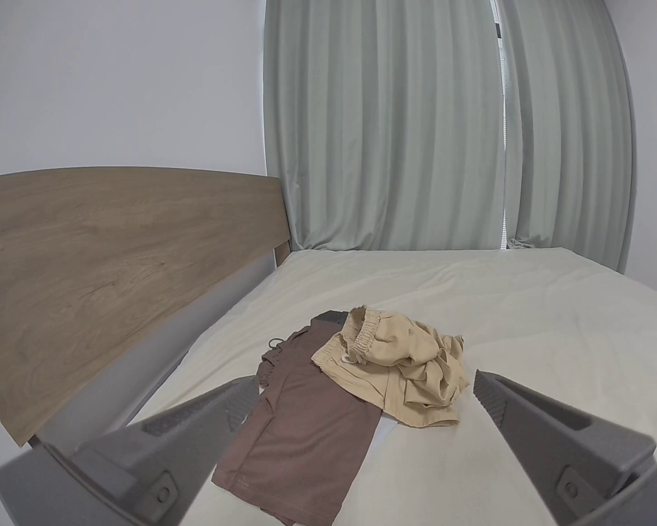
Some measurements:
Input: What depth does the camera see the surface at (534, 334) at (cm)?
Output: 47.4 cm
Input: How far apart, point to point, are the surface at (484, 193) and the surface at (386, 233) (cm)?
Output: 69.5 cm
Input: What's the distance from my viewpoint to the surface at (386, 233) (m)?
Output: 1.449 m
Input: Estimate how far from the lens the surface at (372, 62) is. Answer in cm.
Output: 110.1 cm
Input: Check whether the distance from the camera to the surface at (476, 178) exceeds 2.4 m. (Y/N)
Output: N
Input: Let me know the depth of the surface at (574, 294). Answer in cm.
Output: 60.7 cm
